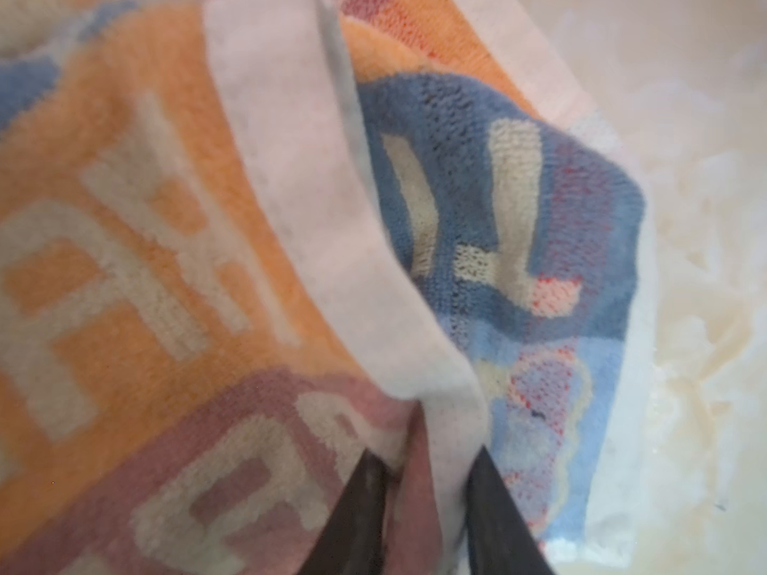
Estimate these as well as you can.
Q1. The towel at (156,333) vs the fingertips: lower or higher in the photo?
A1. higher

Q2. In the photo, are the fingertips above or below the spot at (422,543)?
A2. above

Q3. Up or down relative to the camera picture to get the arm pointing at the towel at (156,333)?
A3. up

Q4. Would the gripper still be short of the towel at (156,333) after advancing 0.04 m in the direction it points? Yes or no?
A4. no

